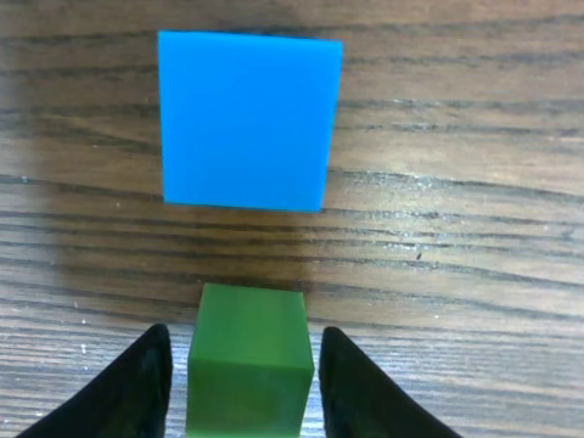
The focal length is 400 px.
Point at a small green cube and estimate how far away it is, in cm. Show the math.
Location: (250, 358)
Opposite edges: (189, 360), (313, 364)
Span in the image = √((313 - 189)² + (364 - 360)²) = 124 px
Actual span ≈ 2.5 cm
Distance from the camera = focal length × actual span / span in the image = 400 × 2.5 / 124 = 8.1 cm
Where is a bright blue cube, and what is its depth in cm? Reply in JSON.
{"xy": [246, 119], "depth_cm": 6.1}
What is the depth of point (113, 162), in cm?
9.0
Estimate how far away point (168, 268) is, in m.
0.102
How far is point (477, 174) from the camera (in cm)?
8.9
